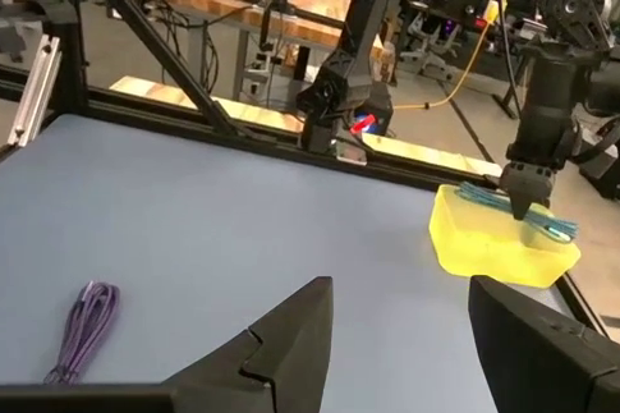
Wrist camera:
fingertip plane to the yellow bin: 377 mm
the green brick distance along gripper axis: not in view
